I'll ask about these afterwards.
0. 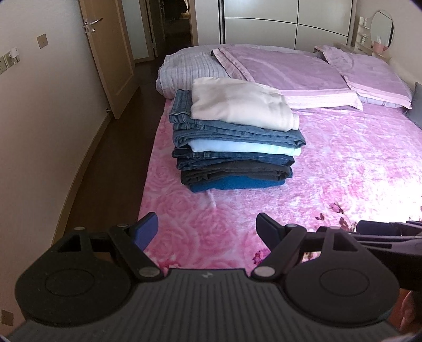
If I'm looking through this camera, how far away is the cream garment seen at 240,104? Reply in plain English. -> The camera sees the cream garment seen at 240,104 at a depth of 15 inches.
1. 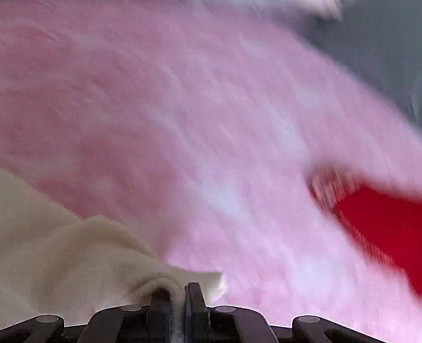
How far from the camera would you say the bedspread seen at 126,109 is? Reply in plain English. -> The bedspread seen at 126,109 sits 17 inches from the camera.
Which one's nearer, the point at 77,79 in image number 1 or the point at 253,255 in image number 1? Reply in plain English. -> Of the point at 77,79 in image number 1 and the point at 253,255 in image number 1, the camera is closer to the point at 253,255 in image number 1.
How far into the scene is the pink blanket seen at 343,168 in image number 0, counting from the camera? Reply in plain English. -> The estimated depth of the pink blanket seen at 343,168 in image number 0 from the camera is 23 inches.
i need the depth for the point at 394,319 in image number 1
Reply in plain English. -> Seen from the camera, the point at 394,319 in image number 1 lies at a depth of 12 inches.
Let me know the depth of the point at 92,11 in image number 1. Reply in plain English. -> From where the picture was taken, the point at 92,11 in image number 1 is about 23 inches away.
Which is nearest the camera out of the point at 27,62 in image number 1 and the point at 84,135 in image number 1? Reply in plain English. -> Of the point at 27,62 in image number 1 and the point at 84,135 in image number 1, the one in front from the camera's view is the point at 84,135 in image number 1.
